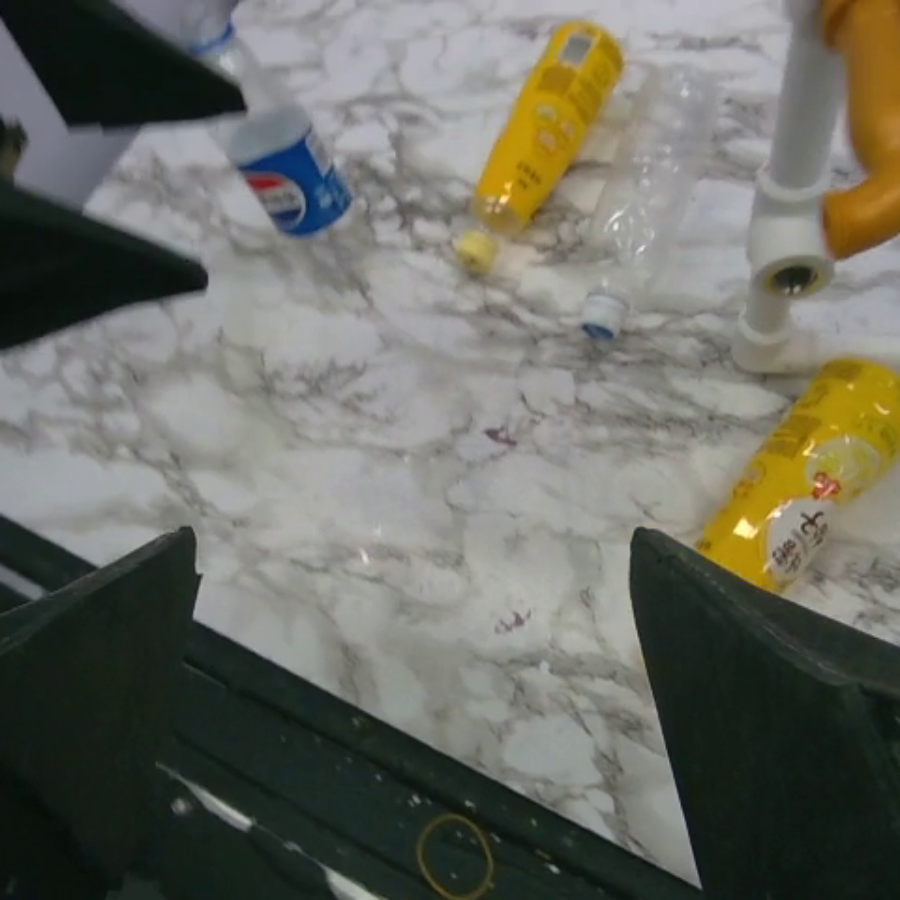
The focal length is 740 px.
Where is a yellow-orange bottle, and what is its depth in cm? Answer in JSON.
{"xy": [580, 66], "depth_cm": 57.7}
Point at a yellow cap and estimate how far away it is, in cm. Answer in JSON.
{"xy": [477, 248], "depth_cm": 56.8}
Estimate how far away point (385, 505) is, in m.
0.529
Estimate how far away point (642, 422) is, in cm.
50.9
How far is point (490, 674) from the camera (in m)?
0.462
